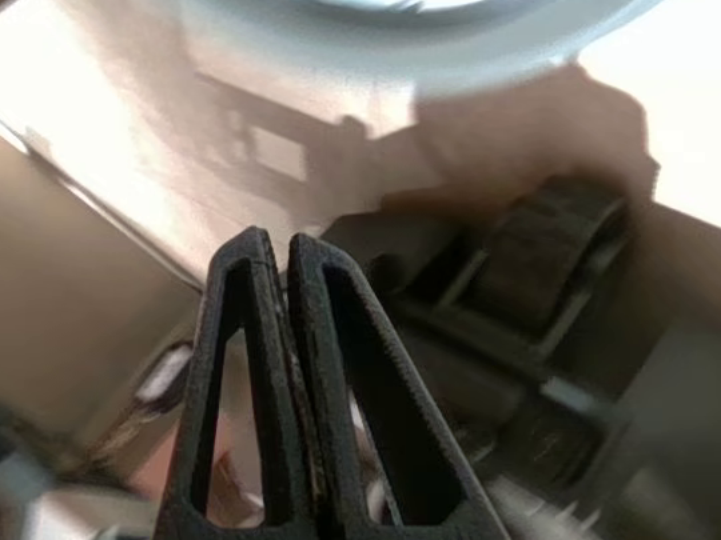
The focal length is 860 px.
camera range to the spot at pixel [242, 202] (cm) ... 108
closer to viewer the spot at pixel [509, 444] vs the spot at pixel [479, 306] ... spot at pixel [509, 444]
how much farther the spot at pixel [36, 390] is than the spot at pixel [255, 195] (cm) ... 31
